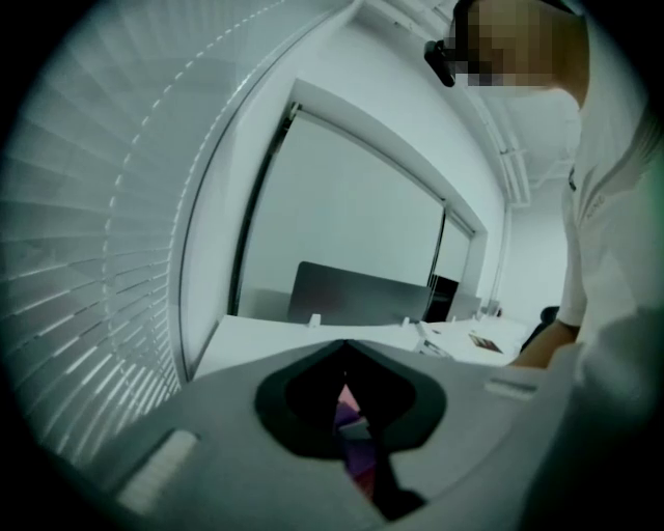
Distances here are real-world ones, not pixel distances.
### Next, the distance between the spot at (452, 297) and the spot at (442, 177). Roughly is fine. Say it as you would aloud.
one hundred forty-four centimetres

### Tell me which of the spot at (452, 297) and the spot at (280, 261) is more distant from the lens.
the spot at (452, 297)

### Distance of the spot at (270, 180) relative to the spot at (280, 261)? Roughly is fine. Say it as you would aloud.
thirty-seven centimetres

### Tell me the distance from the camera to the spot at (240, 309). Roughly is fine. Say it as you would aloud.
sixty-five centimetres

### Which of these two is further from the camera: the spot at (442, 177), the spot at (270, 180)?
the spot at (442, 177)

